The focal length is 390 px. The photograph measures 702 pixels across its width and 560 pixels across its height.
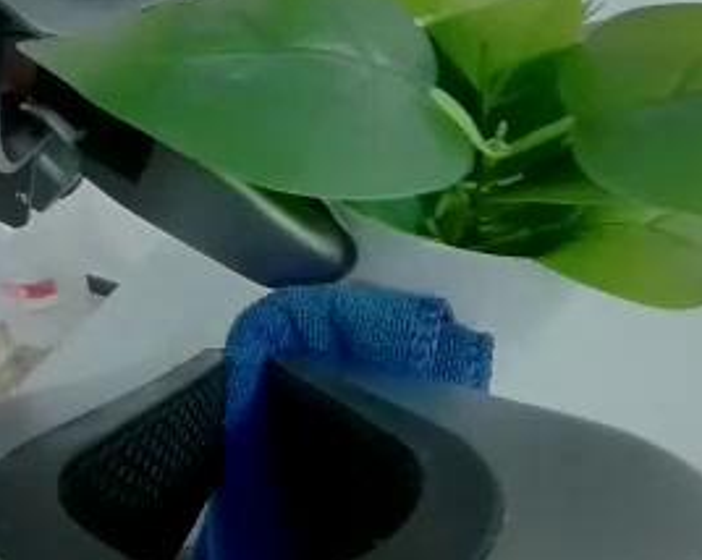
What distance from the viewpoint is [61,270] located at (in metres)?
0.886

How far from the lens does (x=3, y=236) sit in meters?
0.756

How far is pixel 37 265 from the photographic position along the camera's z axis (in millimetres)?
829

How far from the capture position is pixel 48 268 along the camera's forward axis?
85.0 centimetres
